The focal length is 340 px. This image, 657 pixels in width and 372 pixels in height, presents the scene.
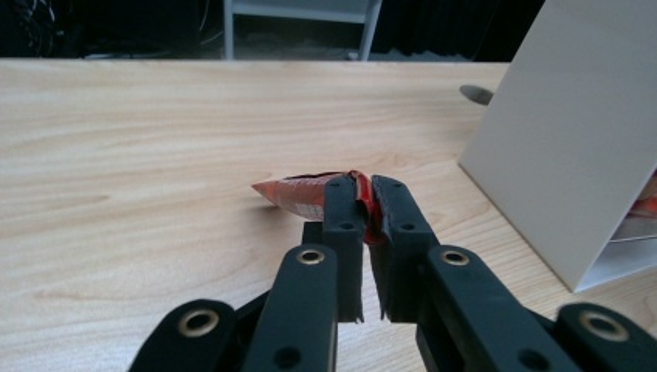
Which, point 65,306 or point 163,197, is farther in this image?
point 163,197

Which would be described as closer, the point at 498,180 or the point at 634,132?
the point at 634,132

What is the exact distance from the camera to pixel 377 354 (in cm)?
15.8

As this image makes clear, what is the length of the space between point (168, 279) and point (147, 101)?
0.546 feet

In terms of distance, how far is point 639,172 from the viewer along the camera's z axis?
6.52 inches

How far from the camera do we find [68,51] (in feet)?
4.282

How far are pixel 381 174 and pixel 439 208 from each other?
0.048 m

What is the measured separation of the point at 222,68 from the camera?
1.071ft

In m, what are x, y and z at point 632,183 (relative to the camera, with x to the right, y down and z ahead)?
(0.154, -0.001, 0.168)

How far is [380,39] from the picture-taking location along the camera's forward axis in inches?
83.18

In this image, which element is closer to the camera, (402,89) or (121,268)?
(121,268)

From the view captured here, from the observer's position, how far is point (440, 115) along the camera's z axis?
340 millimetres

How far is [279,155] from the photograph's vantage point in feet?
0.816

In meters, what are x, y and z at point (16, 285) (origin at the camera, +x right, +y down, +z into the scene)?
(-0.141, 0.045, 0.151)

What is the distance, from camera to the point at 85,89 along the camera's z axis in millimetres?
265

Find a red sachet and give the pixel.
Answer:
[310,192]

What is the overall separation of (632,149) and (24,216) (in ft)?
1.033

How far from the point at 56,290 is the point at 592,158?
27.9cm
